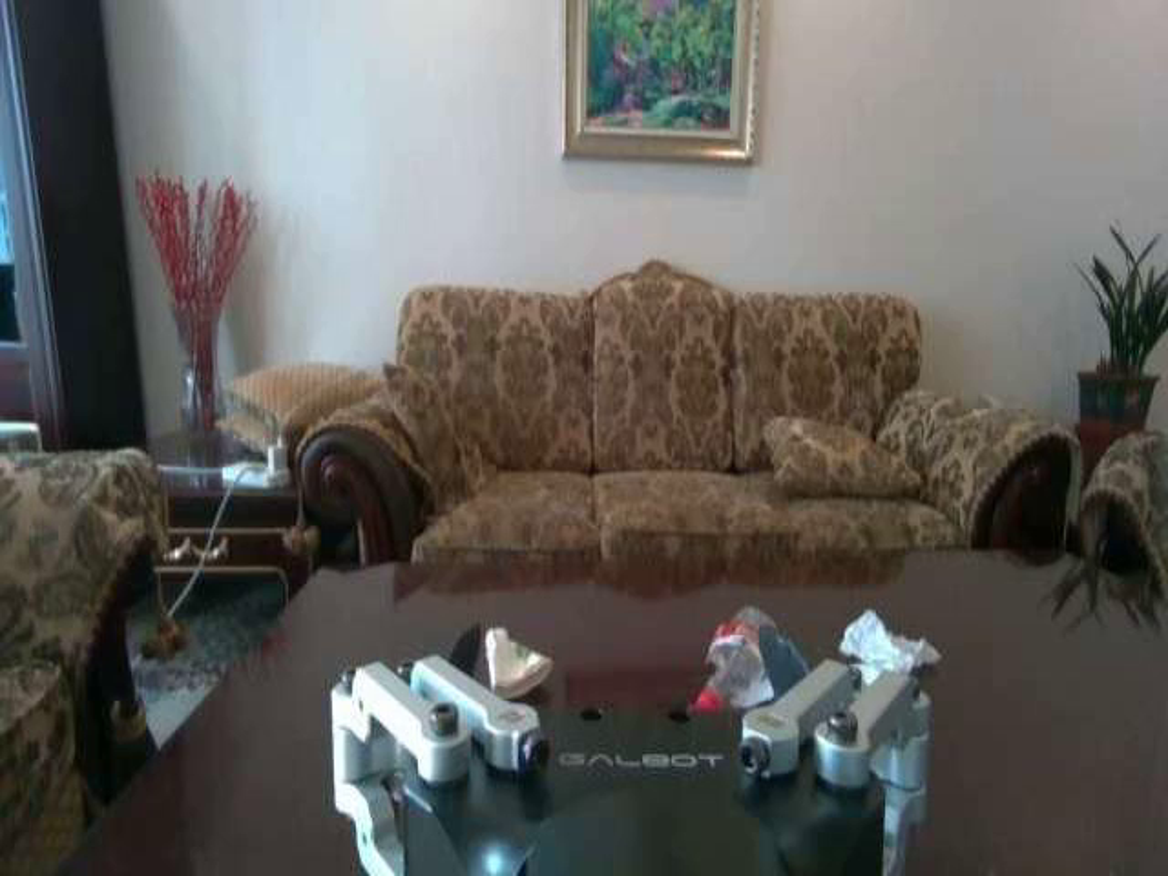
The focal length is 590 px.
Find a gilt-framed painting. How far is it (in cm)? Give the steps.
Pixel: (663, 72)
Edges: (567, 78), (757, 81)
Span in pixels = sqrt((757 - 567)**2 + (81 - 78)**2) = 190 px
Actual span ~ 78.4 cm
Depth = focal length * actual span / span in pixels = 590 * 78.4 / 190 = 243.5 cm
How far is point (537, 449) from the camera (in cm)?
224.3
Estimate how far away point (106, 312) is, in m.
2.32
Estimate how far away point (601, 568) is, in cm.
127.1
